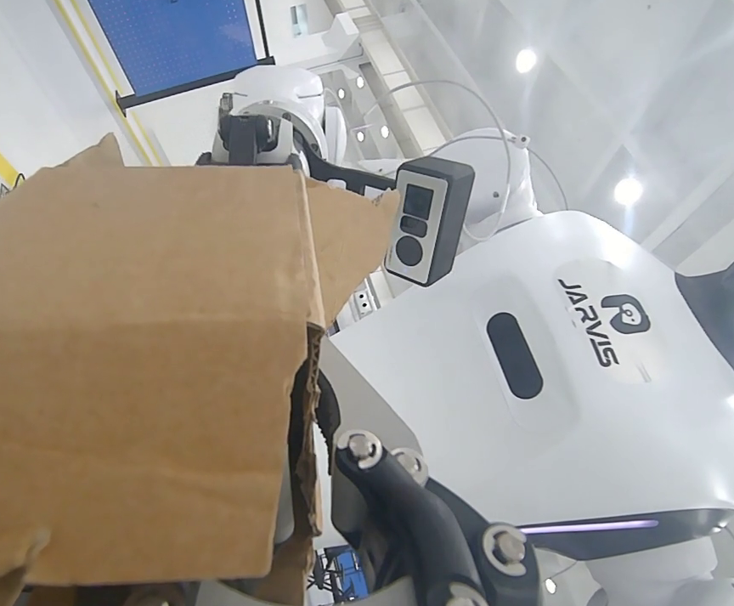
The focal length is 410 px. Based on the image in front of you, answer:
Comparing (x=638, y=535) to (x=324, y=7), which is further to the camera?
(x=324, y=7)

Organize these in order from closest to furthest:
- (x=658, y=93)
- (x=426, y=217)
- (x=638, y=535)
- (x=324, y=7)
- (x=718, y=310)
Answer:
1. (x=426, y=217)
2. (x=638, y=535)
3. (x=718, y=310)
4. (x=658, y=93)
5. (x=324, y=7)

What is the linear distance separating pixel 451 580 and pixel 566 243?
340mm

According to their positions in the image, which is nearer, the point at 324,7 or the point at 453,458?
the point at 453,458

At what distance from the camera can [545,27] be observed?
4512mm

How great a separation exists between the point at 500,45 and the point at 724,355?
18.544 ft

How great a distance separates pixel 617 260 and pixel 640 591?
25.1 cm

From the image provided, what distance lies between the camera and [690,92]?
12.225 ft

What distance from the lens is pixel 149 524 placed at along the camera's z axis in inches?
2.03

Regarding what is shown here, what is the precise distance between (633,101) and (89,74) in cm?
455.8

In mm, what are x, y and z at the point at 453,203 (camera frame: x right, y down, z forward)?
(46, -53, 231)

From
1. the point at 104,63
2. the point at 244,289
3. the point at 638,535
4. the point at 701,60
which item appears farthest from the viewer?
the point at 701,60

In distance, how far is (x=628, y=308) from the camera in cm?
30.7

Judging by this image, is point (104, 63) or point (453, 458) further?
point (104, 63)

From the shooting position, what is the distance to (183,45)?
2.622 m

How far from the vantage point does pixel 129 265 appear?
0.220 feet

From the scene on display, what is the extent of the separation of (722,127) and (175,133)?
14.615 ft

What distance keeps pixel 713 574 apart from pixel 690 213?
4.832 meters

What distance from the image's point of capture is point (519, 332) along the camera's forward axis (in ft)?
1.055

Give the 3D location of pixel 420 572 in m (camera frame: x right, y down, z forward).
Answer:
(0.009, 0.042, 0.061)

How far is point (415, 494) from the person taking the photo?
78mm

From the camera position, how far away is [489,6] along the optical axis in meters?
4.883

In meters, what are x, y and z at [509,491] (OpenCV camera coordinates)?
(0.105, 0.138, 0.299)
